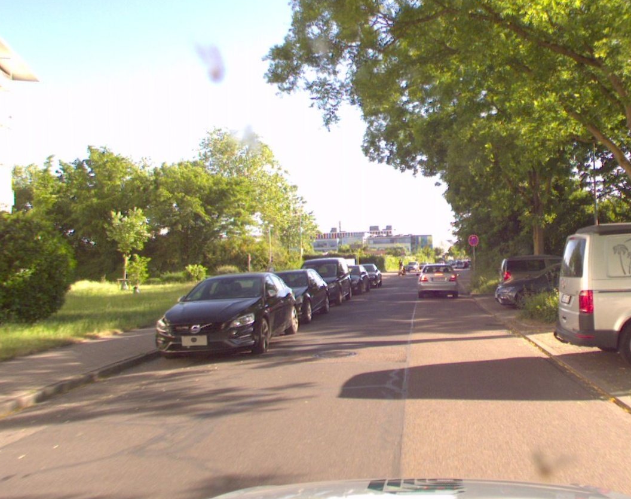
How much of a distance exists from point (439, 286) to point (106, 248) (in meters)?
42.3

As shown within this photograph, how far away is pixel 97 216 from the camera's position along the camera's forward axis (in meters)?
55.7

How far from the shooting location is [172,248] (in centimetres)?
5493

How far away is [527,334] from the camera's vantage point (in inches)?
448

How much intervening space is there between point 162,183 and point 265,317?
45.7 metres

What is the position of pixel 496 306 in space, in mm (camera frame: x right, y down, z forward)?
(6188, 1889, 18800)

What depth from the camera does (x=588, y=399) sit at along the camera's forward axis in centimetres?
597

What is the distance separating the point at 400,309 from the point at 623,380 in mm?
11819

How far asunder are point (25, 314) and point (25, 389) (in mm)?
6845

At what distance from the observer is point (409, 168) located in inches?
1217

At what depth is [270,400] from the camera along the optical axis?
264 inches

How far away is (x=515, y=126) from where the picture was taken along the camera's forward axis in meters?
14.9

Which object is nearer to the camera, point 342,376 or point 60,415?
point 60,415

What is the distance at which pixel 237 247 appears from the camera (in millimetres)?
56625

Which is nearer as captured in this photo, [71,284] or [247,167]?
[71,284]

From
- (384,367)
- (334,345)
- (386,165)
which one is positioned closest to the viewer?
(384,367)

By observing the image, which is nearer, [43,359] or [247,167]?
[43,359]

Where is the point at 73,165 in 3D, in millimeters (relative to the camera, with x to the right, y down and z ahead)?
(-21481, -7634, 57833)

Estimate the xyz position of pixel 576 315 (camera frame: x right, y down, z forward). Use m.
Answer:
(3.76, 0.93, 7.78)

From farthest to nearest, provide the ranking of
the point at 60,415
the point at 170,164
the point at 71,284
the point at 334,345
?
the point at 170,164 > the point at 71,284 > the point at 334,345 > the point at 60,415

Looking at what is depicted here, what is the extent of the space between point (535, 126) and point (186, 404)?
1239cm

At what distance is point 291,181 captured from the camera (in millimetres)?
65422

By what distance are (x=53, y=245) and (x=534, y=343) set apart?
1136cm
